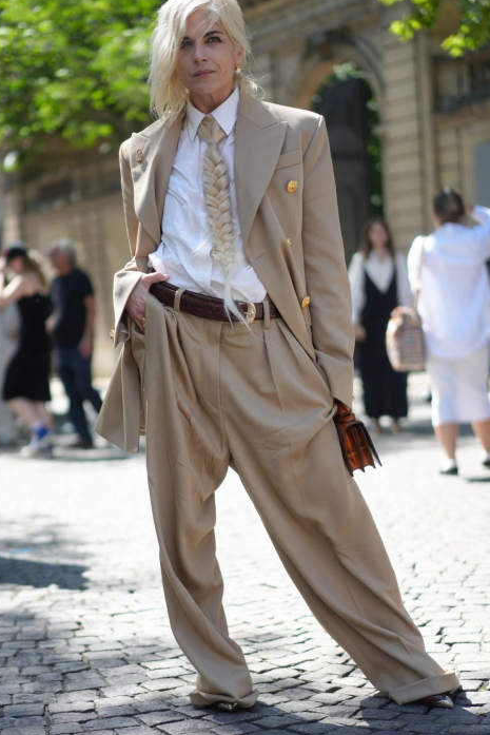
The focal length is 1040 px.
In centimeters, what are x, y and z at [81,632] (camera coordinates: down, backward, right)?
(103, -406, -63)

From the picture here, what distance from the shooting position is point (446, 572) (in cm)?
459

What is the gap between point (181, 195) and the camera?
304 cm

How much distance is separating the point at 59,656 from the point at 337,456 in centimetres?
142

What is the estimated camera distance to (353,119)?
1578 cm

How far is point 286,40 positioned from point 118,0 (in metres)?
6.71

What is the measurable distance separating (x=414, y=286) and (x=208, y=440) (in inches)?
178

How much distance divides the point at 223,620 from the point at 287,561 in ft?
0.84

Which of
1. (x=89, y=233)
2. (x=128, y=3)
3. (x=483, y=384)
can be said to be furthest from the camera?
(x=89, y=233)

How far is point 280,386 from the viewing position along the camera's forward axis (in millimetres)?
2987

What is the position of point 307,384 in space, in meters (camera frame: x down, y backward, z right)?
(0.05, -3.01, 0.18)

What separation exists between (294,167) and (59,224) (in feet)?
92.5

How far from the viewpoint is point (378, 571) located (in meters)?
3.00

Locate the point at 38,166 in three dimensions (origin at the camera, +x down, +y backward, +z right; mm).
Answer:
(-6241, -32321, -6404)

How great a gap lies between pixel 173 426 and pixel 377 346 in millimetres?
7165

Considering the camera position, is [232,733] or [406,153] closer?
[232,733]

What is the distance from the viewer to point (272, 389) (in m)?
3.00

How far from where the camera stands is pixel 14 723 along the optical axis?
3.05 metres

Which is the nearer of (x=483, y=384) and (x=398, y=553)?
(x=398, y=553)

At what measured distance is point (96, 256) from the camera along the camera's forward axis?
28.9 m

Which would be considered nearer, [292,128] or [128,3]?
[292,128]

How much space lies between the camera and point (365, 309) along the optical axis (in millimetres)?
9841

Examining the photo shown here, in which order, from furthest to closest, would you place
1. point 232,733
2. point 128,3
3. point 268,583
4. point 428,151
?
point 428,151, point 128,3, point 268,583, point 232,733
